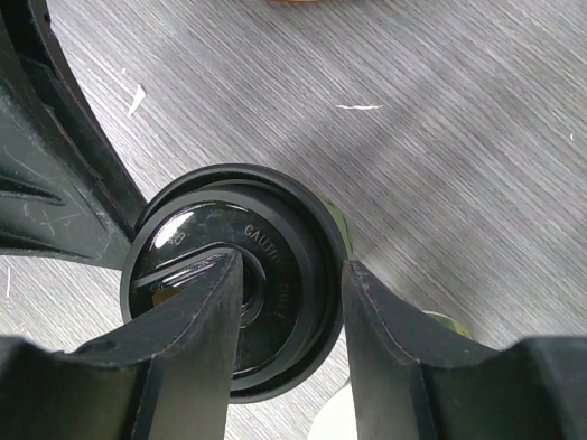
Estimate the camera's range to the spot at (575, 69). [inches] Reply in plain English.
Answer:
Relative to the camera, the spot at (575, 69) sits at a depth of 8.7 inches.
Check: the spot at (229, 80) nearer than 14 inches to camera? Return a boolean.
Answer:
true
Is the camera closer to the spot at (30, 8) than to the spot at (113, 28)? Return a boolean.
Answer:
true
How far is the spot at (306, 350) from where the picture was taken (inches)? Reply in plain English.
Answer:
The distance from the camera to the spot at (306, 350) is 6.2 inches.
